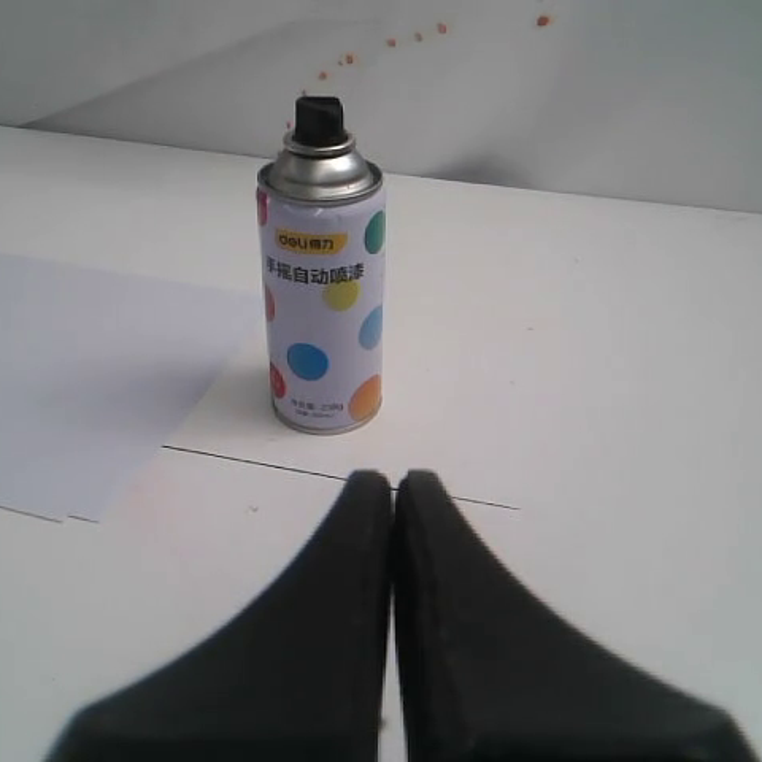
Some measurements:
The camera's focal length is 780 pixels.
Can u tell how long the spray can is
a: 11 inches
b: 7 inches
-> b
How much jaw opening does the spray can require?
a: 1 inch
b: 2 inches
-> b
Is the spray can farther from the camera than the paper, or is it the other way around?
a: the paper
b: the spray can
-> a
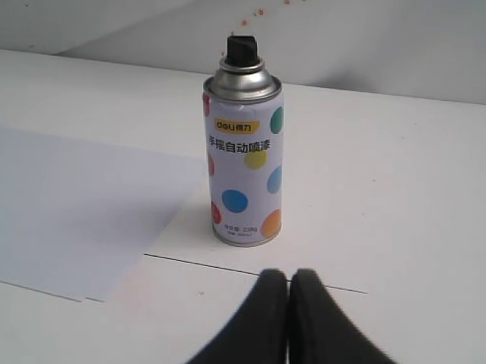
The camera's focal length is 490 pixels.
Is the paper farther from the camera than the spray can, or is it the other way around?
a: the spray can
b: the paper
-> b
